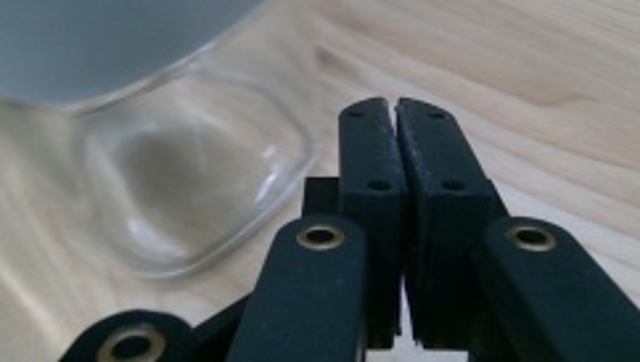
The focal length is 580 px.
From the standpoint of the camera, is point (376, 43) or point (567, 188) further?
point (376, 43)

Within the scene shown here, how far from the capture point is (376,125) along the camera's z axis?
99mm

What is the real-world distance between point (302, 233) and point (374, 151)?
22mm

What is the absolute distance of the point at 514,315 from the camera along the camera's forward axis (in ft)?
0.207

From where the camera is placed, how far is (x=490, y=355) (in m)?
0.074

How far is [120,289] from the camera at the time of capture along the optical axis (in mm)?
157

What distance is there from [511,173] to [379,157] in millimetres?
94

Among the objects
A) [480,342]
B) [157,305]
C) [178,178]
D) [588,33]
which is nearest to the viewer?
[480,342]

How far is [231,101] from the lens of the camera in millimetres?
194

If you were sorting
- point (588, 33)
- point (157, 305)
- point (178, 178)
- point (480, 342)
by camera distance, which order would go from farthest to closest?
point (588, 33), point (178, 178), point (157, 305), point (480, 342)

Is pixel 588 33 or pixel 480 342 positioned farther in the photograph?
pixel 588 33

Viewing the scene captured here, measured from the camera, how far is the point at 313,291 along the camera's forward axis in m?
0.064

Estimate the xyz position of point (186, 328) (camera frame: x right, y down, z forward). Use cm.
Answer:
(-1.4, 1.5, 6.3)

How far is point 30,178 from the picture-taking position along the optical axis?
181 mm

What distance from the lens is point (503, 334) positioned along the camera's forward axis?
0.071m

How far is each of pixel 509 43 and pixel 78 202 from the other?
0.504 feet

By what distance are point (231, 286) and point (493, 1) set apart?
147mm

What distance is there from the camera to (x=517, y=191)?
0.165m

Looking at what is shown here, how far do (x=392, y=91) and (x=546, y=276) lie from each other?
13.4 cm

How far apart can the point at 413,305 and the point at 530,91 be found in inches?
5.07

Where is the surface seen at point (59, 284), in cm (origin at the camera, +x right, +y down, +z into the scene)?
(-6.9, 2.7, 15.9)

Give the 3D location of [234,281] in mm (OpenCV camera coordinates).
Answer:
(-22, 26, 155)

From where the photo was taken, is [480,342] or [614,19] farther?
[614,19]
